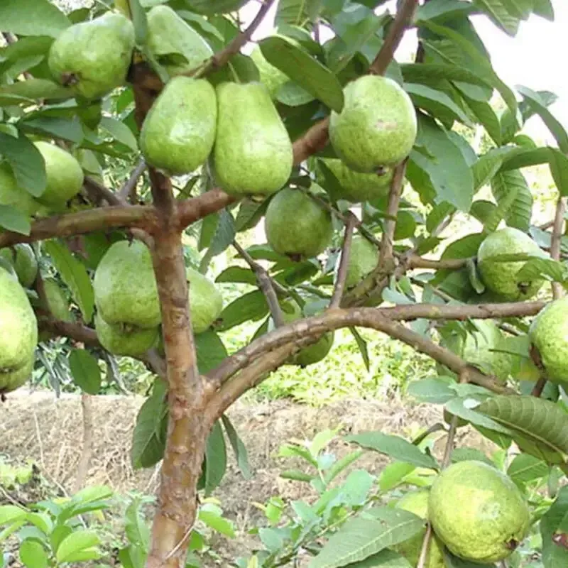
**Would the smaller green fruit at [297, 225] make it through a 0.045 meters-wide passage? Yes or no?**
no

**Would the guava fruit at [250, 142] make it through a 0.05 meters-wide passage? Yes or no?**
no

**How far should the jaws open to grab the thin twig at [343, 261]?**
~1 centimeter

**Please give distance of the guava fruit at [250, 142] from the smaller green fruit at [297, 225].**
~34 centimeters

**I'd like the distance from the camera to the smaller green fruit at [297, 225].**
~145 centimeters

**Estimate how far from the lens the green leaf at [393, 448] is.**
~119 centimeters

